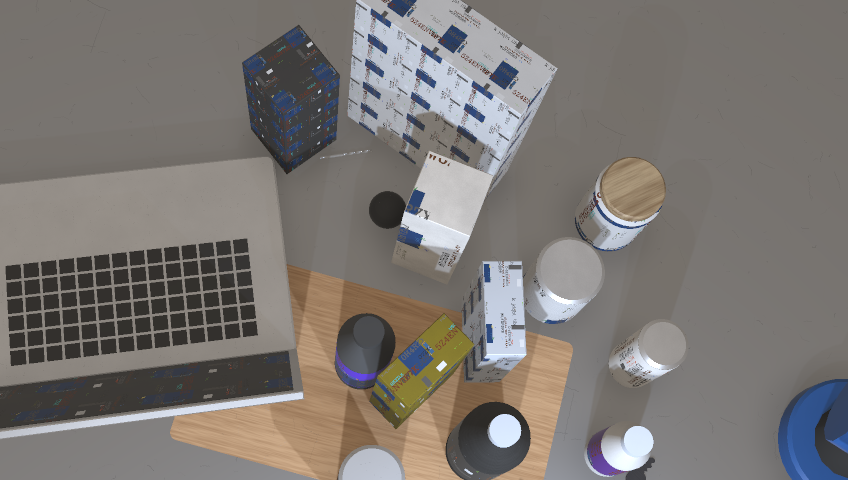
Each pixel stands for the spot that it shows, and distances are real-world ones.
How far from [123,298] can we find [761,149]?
2.517 ft

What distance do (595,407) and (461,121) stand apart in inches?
14.51

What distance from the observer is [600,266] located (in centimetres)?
124.8

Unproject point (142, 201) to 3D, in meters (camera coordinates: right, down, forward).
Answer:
(-0.316, -0.043, 1.322)

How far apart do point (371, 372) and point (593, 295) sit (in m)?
0.249

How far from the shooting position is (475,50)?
1098 millimetres

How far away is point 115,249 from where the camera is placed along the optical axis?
1305 millimetres

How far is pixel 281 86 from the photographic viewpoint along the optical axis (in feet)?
3.888

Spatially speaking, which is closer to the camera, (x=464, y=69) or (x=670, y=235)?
(x=464, y=69)

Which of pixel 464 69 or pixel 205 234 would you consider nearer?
pixel 464 69

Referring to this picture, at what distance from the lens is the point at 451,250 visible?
47.72 inches

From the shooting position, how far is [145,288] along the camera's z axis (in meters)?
1.295

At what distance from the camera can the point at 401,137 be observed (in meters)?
1.330

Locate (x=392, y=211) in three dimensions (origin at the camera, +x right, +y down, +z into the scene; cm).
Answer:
(-3.5, -3.2, 131.6)

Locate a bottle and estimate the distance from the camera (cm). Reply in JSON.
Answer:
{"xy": [488, 442], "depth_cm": 112.4}

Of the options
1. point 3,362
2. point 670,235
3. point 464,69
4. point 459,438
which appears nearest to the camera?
point 464,69

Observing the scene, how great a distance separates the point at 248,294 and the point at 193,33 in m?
0.328

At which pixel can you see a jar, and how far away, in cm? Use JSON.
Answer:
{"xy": [620, 203], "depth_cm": 124.8}

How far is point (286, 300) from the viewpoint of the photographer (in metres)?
1.307
